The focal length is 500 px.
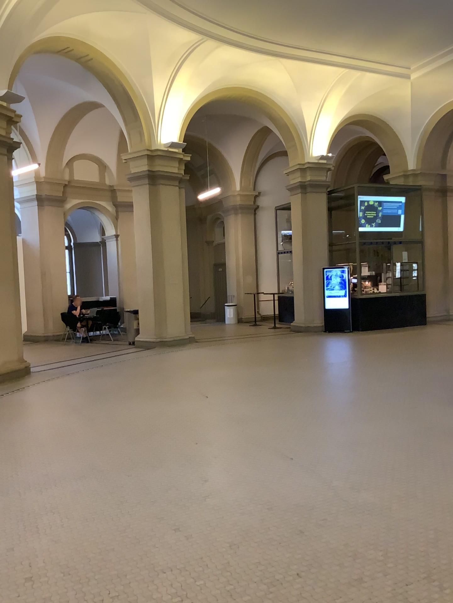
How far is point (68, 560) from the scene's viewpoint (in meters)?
2.90

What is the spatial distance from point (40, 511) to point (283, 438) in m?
2.32

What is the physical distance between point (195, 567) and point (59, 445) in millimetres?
2534

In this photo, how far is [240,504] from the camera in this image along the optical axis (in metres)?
3.53

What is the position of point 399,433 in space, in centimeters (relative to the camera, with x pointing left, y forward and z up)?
(-168, 488, -135)

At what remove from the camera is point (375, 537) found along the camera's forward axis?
9.92 ft

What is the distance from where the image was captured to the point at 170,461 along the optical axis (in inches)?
172

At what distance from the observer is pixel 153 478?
4.02m

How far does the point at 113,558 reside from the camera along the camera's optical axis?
2918mm

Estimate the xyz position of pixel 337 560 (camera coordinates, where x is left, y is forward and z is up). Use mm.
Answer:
(-625, 2803, -1487)

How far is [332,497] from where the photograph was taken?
11.8 ft

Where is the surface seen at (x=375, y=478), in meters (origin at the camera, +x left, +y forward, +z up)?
(-1.16, 3.88, -1.42)

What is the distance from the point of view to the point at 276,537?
3.08 meters

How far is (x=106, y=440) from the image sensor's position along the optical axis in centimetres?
498
